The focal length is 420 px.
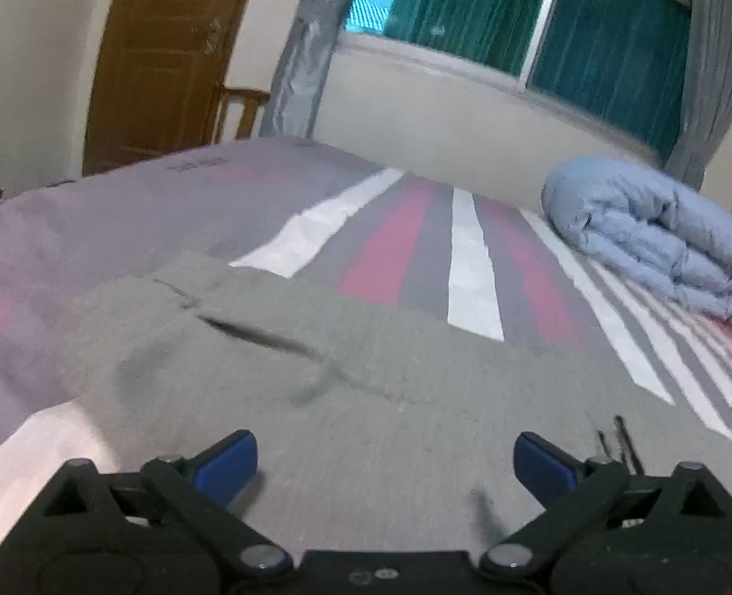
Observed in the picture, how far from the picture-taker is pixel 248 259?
0.381m

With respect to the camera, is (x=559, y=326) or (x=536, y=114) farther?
(x=536, y=114)

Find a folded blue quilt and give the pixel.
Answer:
(651, 237)

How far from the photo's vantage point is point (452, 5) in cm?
142.1

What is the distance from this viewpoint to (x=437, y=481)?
0.191 meters

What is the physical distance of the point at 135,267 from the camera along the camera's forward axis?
31.0 centimetres

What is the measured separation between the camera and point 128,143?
1.672 m

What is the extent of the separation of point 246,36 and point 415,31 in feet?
2.290

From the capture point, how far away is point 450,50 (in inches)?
59.10

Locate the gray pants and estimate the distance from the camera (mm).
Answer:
(296,348), 219 mm

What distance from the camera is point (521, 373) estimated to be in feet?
0.974

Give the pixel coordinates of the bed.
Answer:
[116,224]

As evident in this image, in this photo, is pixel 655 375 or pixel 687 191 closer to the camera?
pixel 655 375

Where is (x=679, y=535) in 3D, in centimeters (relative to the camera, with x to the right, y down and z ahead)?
(5.4, 4.0, 4.8)

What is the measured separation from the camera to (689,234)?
0.753 metres

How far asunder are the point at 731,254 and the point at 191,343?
1102mm

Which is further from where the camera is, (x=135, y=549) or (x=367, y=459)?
(x=367, y=459)

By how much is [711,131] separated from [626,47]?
0.532m

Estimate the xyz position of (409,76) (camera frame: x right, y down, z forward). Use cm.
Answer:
(16.4, -89.6, 152.0)

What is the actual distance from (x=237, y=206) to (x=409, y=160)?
49.56 inches
